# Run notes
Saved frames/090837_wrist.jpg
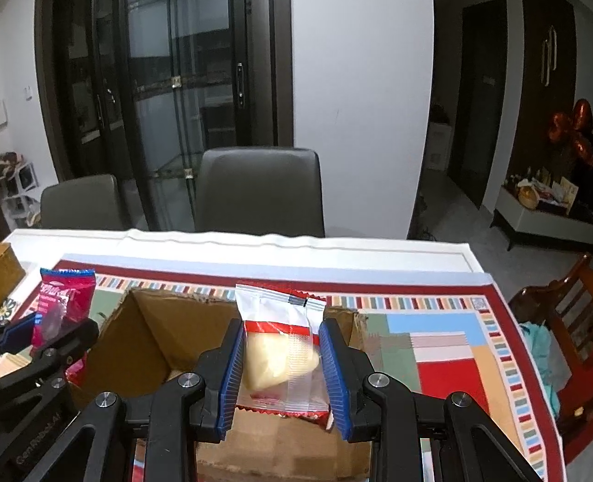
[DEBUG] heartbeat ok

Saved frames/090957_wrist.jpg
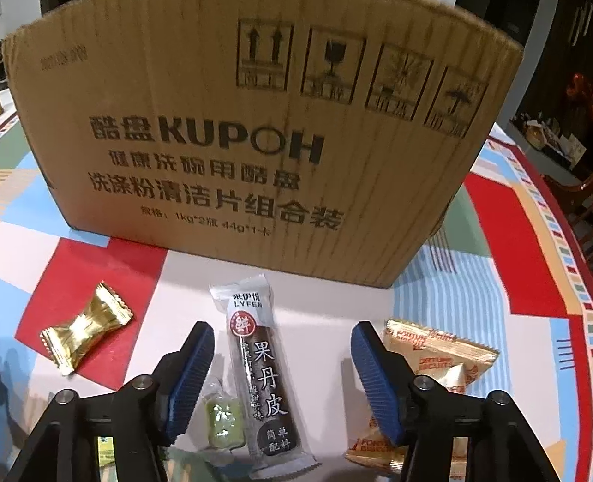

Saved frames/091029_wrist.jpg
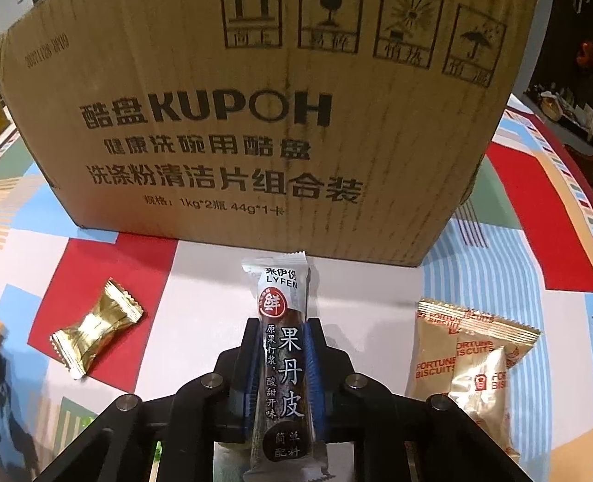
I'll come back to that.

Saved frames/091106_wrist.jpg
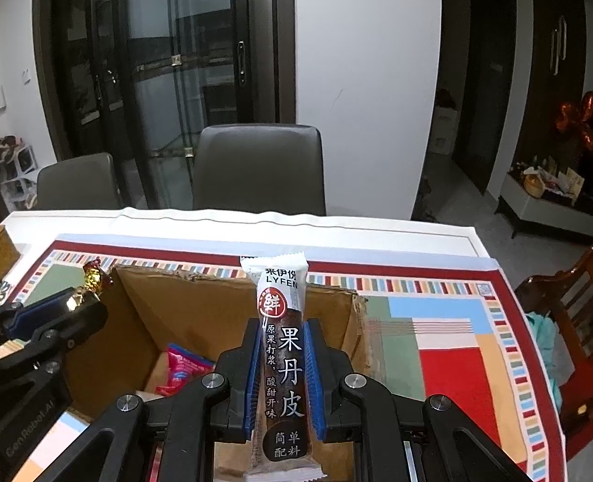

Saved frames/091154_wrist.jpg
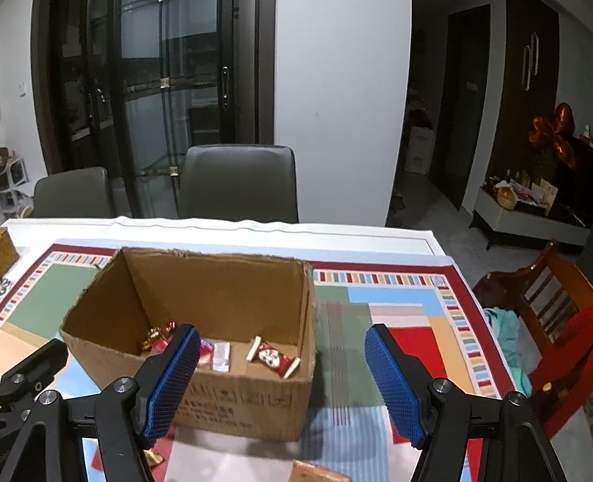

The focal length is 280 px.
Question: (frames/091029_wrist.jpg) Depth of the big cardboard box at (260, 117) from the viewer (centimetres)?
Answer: 8.8 centimetres

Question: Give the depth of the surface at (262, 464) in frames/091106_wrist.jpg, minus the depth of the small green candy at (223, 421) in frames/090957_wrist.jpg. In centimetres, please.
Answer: -3.1 centimetres

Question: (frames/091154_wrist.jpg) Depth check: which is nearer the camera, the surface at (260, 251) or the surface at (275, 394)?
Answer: the surface at (275, 394)

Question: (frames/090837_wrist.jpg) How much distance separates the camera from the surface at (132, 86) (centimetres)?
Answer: 117.1 centimetres

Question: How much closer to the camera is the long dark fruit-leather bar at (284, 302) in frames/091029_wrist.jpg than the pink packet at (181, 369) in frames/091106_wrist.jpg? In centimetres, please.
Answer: 13.9 centimetres

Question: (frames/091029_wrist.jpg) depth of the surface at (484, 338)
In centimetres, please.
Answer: 9.8 centimetres

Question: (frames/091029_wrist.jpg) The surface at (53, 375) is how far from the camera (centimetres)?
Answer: 10.6 centimetres

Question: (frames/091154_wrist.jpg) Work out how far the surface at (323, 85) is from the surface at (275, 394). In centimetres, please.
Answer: 122.1 centimetres

